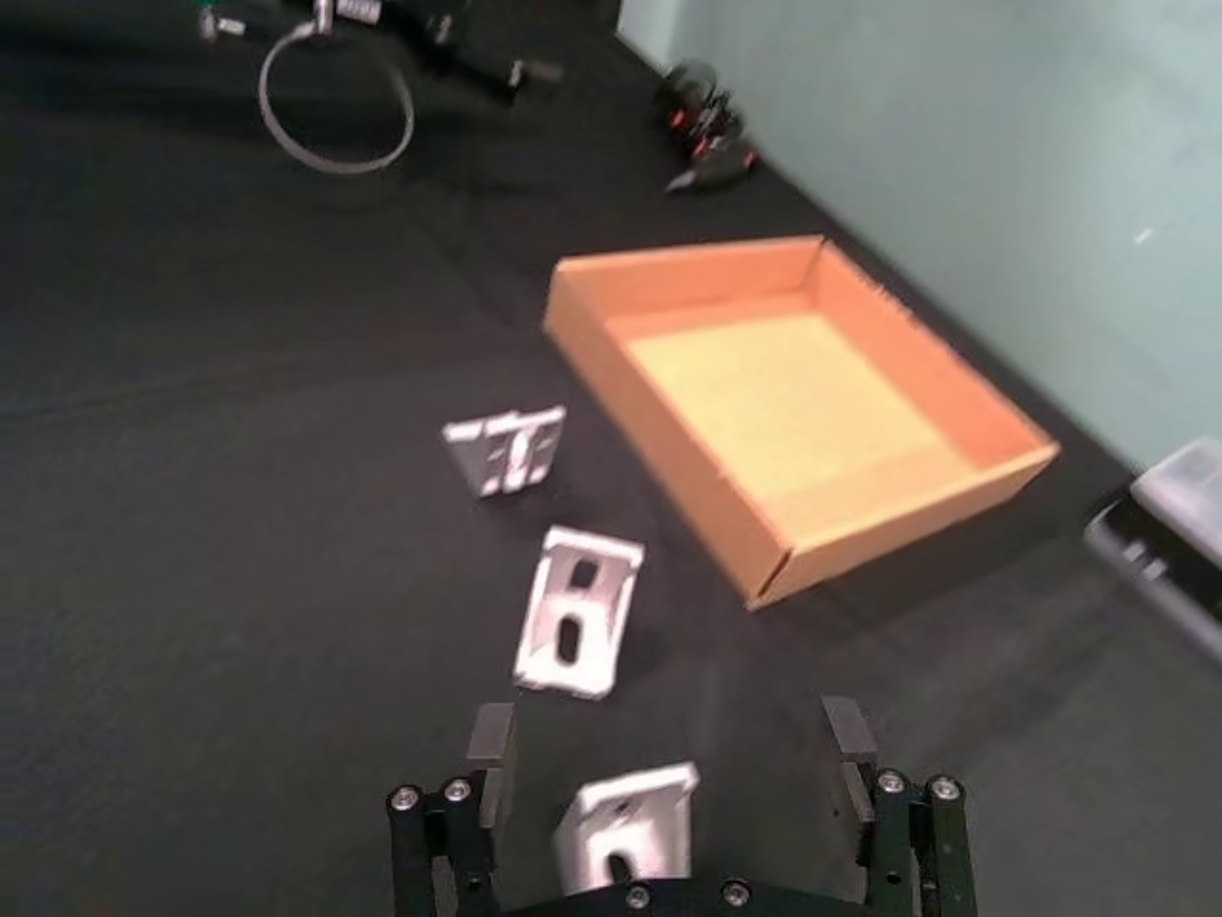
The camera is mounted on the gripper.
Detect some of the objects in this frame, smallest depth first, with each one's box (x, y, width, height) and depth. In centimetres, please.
1. silver metal bracket: [554, 762, 145, 134], 22.3 cm
2. silver metal bracket: [514, 527, 131, 172], 28.9 cm
3. silver metal bracket: [443, 405, 122, 92], 30.7 cm
4. cardboard box: [546, 237, 512, 372], 41.7 cm

